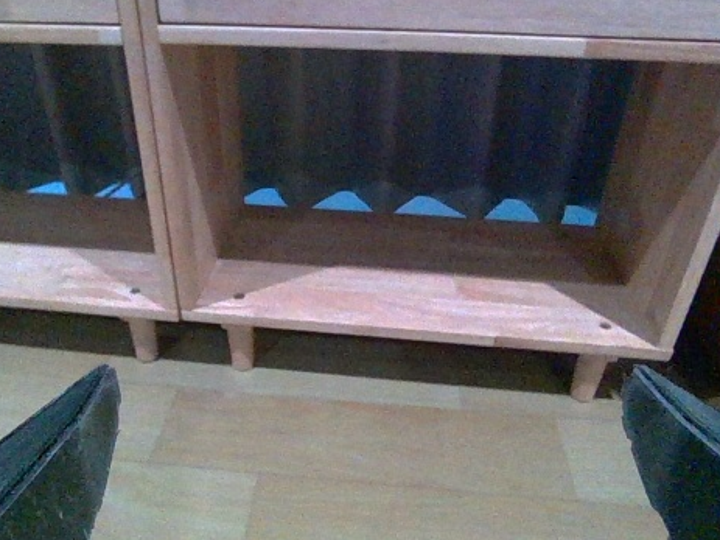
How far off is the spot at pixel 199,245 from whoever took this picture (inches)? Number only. 33.2
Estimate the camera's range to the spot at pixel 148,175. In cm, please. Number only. 68.4
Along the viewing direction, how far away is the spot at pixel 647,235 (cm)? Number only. 82.1
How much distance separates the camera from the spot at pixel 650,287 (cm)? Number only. 81.3
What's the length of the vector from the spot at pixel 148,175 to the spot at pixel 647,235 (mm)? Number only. 628
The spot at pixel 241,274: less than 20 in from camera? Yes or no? No
